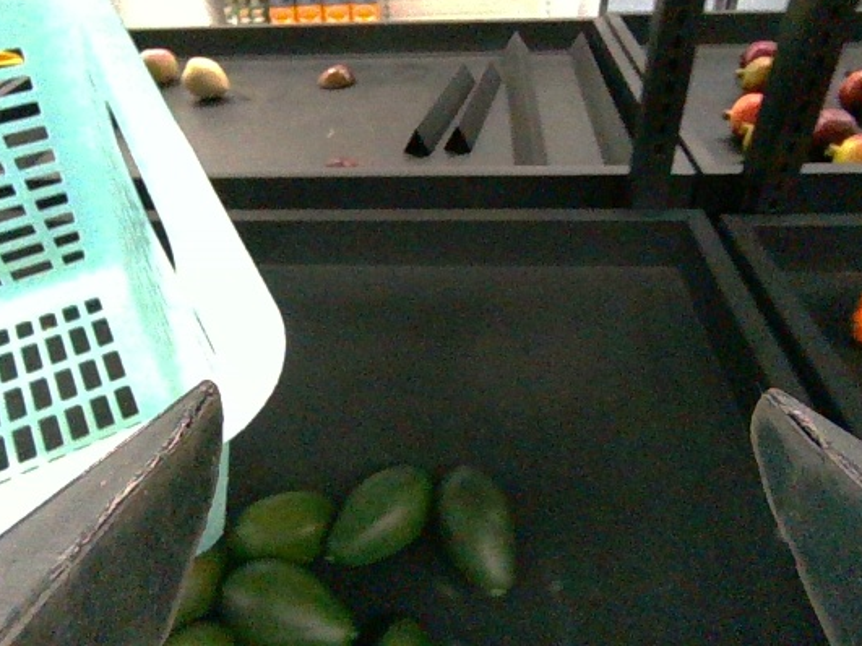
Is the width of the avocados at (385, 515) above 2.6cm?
Yep

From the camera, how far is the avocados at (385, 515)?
Roughly 47.6cm.

